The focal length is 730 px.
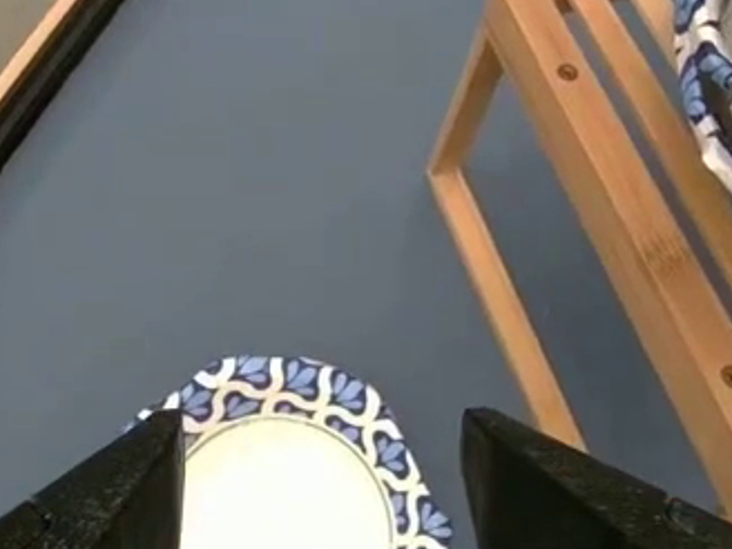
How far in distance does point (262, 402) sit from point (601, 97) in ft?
0.731

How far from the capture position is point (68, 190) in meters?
0.469

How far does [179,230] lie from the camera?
18.41 inches

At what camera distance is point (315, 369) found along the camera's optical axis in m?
0.395

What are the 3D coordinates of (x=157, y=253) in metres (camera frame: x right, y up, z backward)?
(-0.137, 0.014, -0.460)

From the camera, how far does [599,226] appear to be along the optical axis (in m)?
0.324

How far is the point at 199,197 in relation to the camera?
18.85 inches

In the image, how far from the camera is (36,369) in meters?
0.420

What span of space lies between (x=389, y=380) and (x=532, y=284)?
11.2cm

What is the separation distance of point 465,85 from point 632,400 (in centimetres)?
21.2

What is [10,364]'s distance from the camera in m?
0.419

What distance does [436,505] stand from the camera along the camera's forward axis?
38.9 centimetres

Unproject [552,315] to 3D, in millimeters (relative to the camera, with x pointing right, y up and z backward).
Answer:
(114, -27, -473)

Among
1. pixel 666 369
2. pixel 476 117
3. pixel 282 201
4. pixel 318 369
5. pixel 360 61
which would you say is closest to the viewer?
pixel 666 369

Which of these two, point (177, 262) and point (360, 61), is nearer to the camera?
point (177, 262)

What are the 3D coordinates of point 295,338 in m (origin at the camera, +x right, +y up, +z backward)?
(-0.045, -0.040, -0.448)

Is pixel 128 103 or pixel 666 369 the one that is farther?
pixel 128 103

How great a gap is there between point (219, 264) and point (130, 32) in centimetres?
20.0

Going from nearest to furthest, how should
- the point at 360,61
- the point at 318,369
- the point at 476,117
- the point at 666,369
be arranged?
the point at 666,369 → the point at 318,369 → the point at 476,117 → the point at 360,61

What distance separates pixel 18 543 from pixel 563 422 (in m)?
0.410

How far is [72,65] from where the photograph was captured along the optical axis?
20.04 inches

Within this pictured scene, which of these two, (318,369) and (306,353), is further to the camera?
(306,353)

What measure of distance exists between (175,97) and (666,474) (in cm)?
39.8
